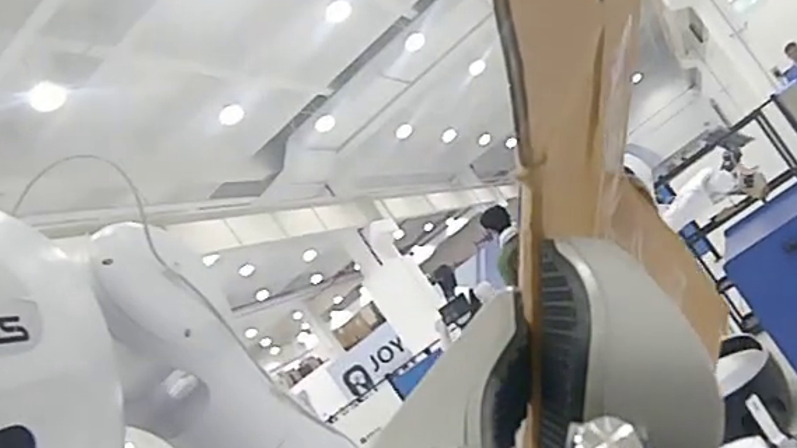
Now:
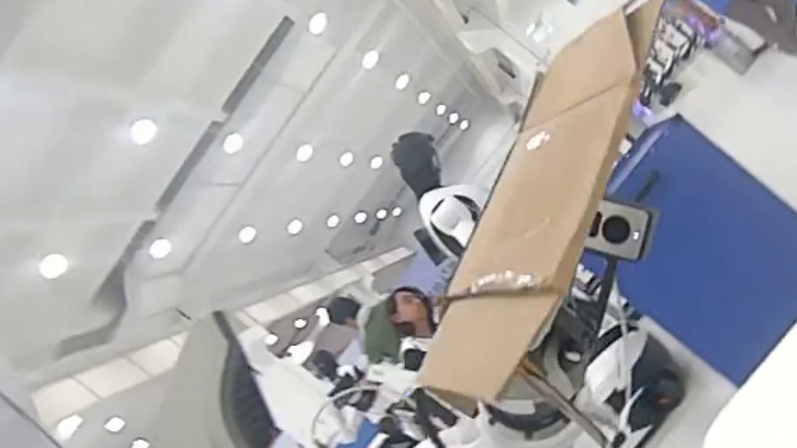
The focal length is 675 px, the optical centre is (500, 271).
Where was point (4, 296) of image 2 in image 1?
[183, 129]
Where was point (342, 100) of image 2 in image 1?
hidden
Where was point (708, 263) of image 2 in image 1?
out of view
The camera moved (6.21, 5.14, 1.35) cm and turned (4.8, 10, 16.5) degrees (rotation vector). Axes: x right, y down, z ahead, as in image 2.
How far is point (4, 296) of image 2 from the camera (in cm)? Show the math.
Match in image 1: (183, 129)
Lens distortion: too large to triangulate
Estimated depth ≈ 522.0 cm
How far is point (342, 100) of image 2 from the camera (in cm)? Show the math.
Match in image 1: hidden, so can't triangulate
Estimated depth ≈ 679.0 cm
